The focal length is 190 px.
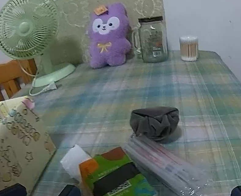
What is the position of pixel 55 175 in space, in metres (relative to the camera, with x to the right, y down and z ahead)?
(-0.092, 0.099, 0.229)

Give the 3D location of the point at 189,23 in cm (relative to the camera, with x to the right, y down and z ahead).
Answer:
(22.3, -26.6, 58.7)

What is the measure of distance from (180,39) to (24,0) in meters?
0.487

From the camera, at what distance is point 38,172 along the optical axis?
22.7cm

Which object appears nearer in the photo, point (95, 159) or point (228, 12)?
point (95, 159)

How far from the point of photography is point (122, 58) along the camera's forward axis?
1.966ft

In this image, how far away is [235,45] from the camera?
574 mm

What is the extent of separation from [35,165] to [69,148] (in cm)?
6.5

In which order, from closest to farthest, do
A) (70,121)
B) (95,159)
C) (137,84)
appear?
(95,159)
(70,121)
(137,84)

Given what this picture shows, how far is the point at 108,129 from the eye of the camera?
0.977 feet

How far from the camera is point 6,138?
0.186 metres

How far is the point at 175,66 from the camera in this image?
497 mm

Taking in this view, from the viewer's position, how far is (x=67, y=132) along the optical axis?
316mm

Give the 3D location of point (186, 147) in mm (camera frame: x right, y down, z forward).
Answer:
(84, 62, 224)

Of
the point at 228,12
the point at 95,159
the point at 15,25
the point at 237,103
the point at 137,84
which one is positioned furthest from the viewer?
the point at 228,12

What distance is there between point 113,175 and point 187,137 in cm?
12.2

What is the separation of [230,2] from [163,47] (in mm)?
304

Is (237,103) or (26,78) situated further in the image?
(26,78)

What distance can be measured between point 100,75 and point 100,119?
237 mm

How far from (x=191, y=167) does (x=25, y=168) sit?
7.81 inches

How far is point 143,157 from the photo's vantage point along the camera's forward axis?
0.628 feet

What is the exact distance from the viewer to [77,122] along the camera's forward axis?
341 mm

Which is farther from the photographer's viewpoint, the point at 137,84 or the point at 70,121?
the point at 137,84
